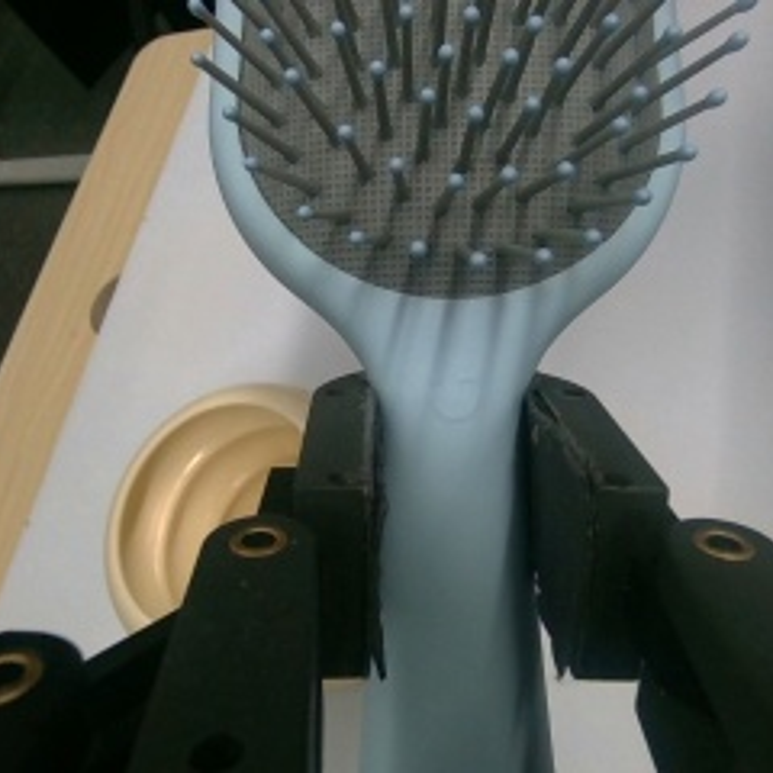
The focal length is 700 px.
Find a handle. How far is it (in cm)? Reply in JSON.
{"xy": [455, 484], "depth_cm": 8.1}
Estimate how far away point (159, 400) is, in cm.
38.8
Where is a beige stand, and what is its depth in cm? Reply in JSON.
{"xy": [188, 484], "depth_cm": 26.9}
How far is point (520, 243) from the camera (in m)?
0.084
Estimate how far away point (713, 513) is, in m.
0.274
